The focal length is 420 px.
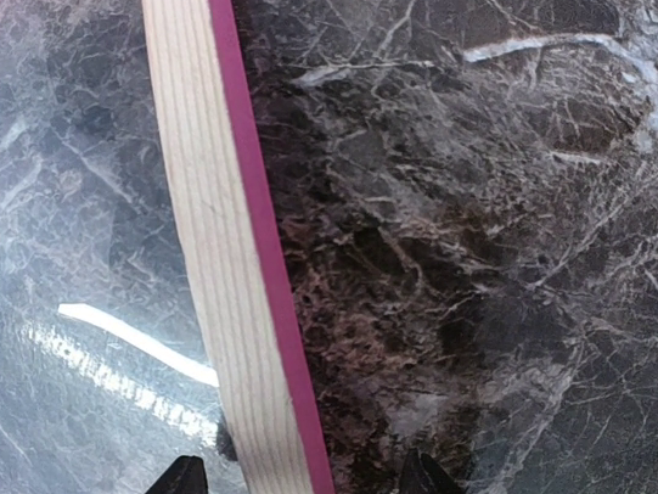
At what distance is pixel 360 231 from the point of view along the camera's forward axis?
91mm

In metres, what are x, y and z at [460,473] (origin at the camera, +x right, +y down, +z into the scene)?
(0.035, 0.058, 0.093)

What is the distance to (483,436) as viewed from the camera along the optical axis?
3.61 inches

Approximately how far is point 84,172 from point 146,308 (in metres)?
0.041

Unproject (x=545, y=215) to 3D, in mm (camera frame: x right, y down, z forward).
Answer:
(49, -7, 86)

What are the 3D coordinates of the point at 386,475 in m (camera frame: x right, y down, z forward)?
(0.015, 0.058, 0.095)

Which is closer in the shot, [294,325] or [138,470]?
[294,325]

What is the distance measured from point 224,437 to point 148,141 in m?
0.079

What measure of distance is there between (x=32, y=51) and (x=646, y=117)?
0.574ft

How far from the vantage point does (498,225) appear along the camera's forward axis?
8.8cm

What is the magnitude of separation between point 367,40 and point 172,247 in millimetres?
68

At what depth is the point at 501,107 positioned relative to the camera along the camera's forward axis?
0.280 feet

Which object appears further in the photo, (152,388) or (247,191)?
(152,388)

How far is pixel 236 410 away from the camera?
82 millimetres

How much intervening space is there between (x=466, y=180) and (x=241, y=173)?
0.048 m

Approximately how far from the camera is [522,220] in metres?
0.087

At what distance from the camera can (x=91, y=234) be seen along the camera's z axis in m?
0.100

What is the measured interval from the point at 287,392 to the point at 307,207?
4.0 cm

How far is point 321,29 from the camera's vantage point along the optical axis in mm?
88

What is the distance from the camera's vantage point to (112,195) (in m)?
0.098
